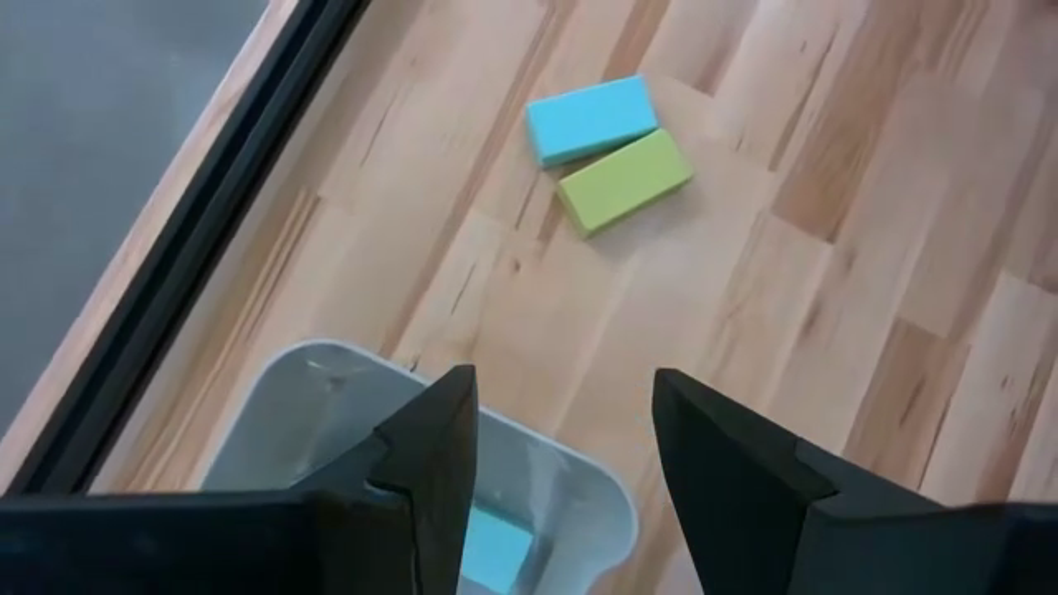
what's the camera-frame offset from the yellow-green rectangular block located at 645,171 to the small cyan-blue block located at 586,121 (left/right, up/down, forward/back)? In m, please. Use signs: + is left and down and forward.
(0.029, -0.025, 0.001)
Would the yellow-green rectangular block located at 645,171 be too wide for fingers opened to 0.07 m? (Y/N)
N
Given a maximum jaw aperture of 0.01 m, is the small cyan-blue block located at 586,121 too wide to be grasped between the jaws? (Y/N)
Y
